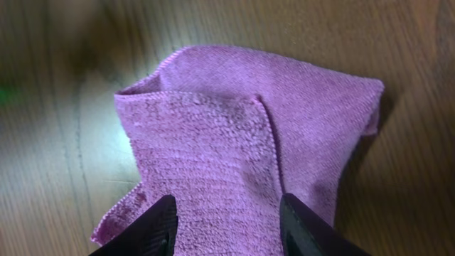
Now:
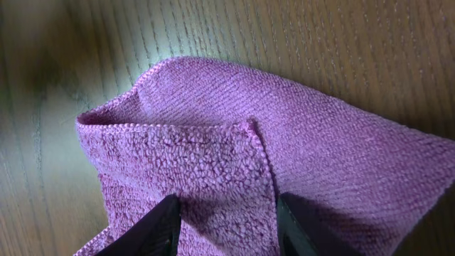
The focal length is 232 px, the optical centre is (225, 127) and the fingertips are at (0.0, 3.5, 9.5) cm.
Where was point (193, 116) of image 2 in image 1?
[204, 88]
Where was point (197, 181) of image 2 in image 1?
[215, 129]
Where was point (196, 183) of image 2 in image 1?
[215, 130]
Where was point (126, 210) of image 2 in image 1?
[156, 167]
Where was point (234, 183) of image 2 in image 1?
[244, 131]
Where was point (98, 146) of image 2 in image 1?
[140, 111]
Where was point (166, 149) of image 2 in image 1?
[195, 106]
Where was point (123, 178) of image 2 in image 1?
[154, 140]
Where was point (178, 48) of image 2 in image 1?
[195, 34]
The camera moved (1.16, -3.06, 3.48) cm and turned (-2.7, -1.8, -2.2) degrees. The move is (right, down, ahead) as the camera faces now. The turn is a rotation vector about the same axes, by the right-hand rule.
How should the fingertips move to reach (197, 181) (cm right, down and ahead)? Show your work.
In image 1: (215, 129)
Lens distortion: small
Without the rotation = (215, 129) rotated by (2.7, 1.8, 2.2) degrees = (222, 118)
Disparity in y = 118 - 181 = -63 px
Pixels from centre = 118 - 127 = -9 px
Depth = (focal length * move down - pixels from centre * move ahead) / disparity = (232 * (-3.06) - (-9) * 3.48) / (-63) = (-709.92 - (-31.32)) / (-63) = -678.6 / (-63) = 10.8 cm
Right of the camera = (x - centre x) * depth / focal length = (197 - 225) * 10.8 / 232 = -1.3 cm
Down from the camera = (y - centre y) * depth / focal length = (181 - 127) * 10.8 / 232 = 2.5 cm
From the fingertips = (right, down, depth) - fingertips = (-1.3, 2.5, 10.8) - (0.0, 3.5, 9.5) = (-1.3, -1.0, 1.3) cm
Between the fingers? no
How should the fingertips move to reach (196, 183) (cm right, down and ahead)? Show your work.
In image 1: (215, 130)
Lens distortion: small
Without the rotation = (215, 130) rotated by (2.7, 1.8, 2.2) degrees = (222, 119)
Disparity in y = 119 - 183 = -64 px
Pixels from centre = 119 - 127 = -8 px
Depth = (focal length * move down - pixels from centre * move ahead) / disparity = (232 * (-3.06) - (-8) * 3.48) / (-64) = (-709.92 - (-27.84)) / (-64) = -682.08 / (-64) = 10.7 cm
Right of the camera = (x - centre x) * depth / focal length = (196 - 225) * 10.7 / 232 = -1.3 cm
Down from the camera = (y - centre y) * depth / focal length = (183 - 127) * 10.7 / 232 = 2.6 cm
From the fingertips = (right, down, depth) - fingertips = (-1.3, 2.6, 10.7) - (0.0, 3.5, 9.5) = (-1.3, -0.9, 1.2) cm
Between the fingers? maybe
